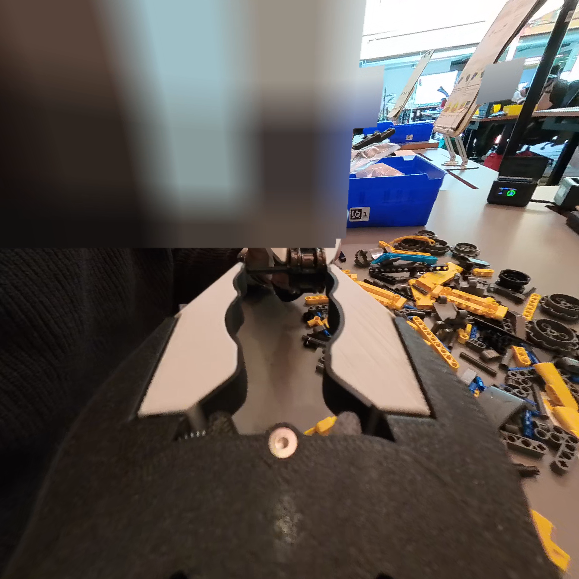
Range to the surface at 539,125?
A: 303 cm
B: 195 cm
A: 303 cm
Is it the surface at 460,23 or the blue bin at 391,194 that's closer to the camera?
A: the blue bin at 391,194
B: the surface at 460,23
A: the blue bin at 391,194
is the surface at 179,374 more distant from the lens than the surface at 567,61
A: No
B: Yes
A: No
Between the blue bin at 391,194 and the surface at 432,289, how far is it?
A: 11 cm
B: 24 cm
B: 24 cm
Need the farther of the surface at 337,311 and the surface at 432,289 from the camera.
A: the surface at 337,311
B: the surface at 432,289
B: the surface at 432,289
